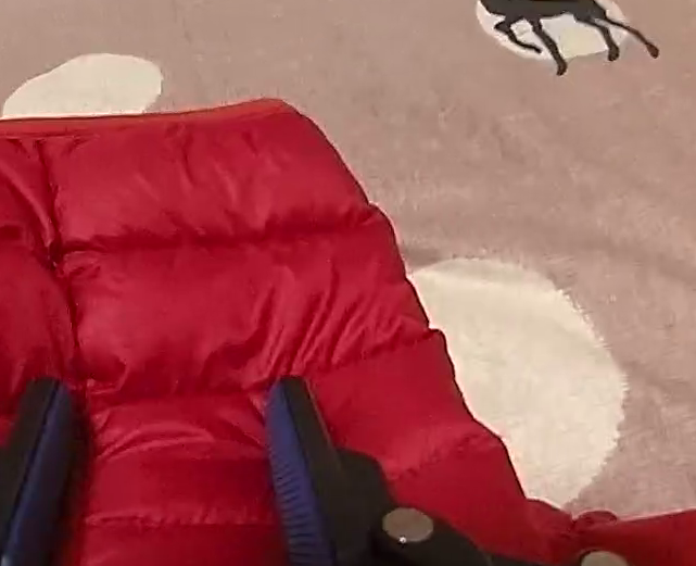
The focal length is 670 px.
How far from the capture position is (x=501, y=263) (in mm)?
169

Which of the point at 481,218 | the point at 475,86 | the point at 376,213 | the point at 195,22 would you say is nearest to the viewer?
the point at 376,213

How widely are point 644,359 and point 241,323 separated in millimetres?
95

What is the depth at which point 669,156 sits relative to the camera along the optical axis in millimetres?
196

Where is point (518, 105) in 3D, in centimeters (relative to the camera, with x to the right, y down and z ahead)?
(6.0, -5.8, 21.7)

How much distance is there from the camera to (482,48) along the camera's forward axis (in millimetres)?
243

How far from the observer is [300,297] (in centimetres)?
13.3

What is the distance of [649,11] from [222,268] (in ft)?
0.78

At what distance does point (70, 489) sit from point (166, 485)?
0.02 metres

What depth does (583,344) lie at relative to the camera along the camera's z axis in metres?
0.15

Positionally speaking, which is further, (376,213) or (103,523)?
(376,213)

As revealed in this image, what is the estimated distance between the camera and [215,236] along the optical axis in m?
0.14

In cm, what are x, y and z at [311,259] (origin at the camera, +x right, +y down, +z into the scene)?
(-0.8, -0.5, 13.8)

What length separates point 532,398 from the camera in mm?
143

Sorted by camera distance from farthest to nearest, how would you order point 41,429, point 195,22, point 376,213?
point 195,22 > point 376,213 > point 41,429

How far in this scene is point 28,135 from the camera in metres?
0.15

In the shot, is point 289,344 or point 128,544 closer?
point 128,544

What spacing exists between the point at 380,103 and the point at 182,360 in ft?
0.42

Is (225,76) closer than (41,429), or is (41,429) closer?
(41,429)

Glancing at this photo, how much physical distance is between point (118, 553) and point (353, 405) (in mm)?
49

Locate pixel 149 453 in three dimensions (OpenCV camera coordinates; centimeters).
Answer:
(-3.4, 3.1, 11.3)

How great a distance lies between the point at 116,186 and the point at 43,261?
0.078 feet

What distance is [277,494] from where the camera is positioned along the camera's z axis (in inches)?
4.12
